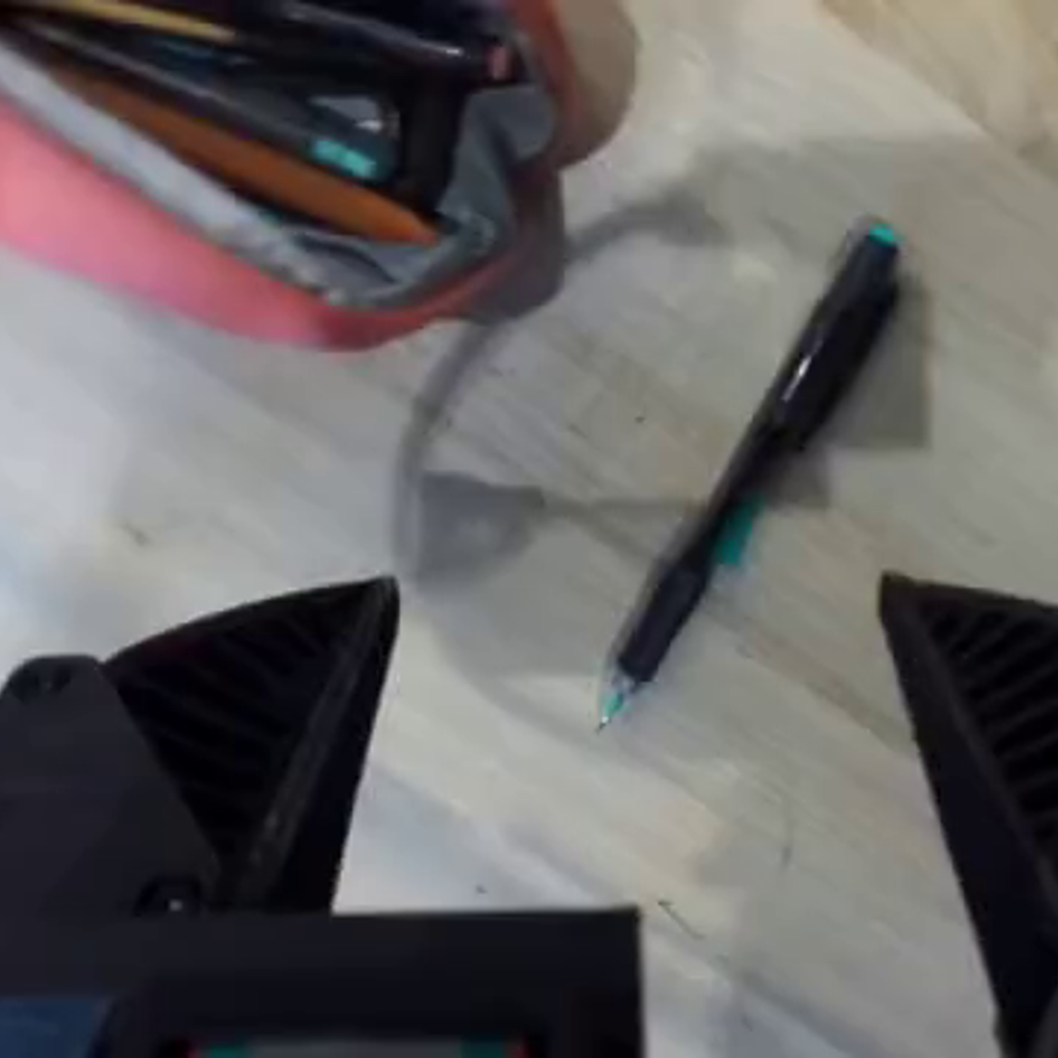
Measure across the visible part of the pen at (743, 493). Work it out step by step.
True size ~ 14.7 cm
Edges: (607, 724), (895, 239)
Size in pixels = sqrt((895 - 607)**2 + (724 - 239)**2) = 564 px
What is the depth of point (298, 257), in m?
0.186
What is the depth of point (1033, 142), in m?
0.247
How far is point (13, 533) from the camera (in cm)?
30.1
